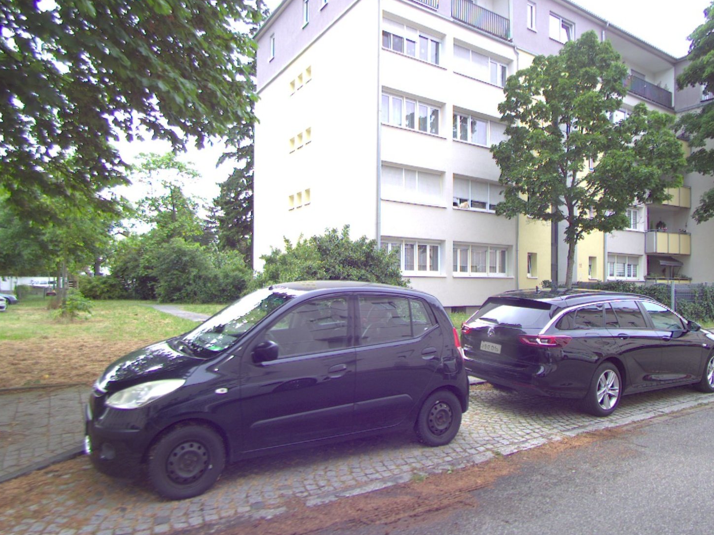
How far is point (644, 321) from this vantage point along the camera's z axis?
21.4 feet

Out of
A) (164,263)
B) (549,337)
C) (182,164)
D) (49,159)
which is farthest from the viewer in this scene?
(182,164)

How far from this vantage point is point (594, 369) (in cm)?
591

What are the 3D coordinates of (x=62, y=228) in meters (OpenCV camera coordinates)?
(-9.44, -1.21, 15.67)

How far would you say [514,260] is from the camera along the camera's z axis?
22189 mm

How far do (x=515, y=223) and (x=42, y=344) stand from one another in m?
19.0

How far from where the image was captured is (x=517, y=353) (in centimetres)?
586

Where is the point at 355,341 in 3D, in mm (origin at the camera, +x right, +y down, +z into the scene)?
(-11, 643, 4367)

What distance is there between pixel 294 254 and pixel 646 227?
22.6 meters

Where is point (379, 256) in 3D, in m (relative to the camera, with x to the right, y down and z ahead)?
(0.78, -0.35, 16.95)

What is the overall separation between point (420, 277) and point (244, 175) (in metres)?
36.0

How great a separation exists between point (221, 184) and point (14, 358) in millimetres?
39961

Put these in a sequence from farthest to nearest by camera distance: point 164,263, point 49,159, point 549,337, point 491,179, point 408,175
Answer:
point 164,263, point 491,179, point 408,175, point 49,159, point 549,337

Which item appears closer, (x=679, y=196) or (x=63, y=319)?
(x=63, y=319)

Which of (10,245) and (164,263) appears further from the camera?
(164,263)

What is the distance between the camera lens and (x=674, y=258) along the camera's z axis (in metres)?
29.1

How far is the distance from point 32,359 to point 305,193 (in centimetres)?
1639

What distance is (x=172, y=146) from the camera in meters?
9.03

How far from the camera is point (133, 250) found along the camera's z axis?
37.9m

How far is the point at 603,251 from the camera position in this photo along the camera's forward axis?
85.9ft

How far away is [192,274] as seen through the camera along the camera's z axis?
3148 cm

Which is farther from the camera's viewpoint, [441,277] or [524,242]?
[524,242]

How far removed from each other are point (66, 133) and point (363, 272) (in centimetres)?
862
